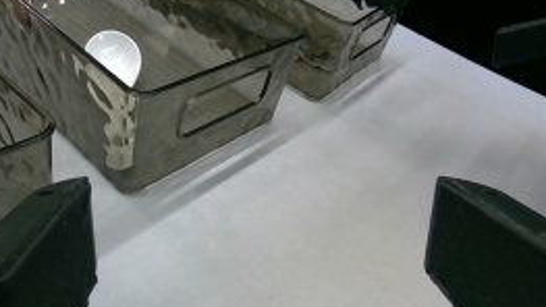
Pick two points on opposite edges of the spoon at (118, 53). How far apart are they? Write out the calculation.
True size ≈ 4.3 cm
Edges: (96, 34), (137, 69)
Apparent size = √((137 - 96)² + (69 - 34)²) = 54 px
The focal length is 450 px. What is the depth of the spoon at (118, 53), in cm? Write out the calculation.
Distance = focal length · true size / apparent size = 450 · 4.3 / 54 = 35.8 cm
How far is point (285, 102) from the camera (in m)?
0.387
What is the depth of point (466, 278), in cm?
8.4
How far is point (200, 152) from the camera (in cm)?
30.6
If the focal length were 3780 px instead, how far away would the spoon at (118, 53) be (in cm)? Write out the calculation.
Distance = focal length · true size / apparent size = 3780 · 4.3 / 54 = 301.0 cm
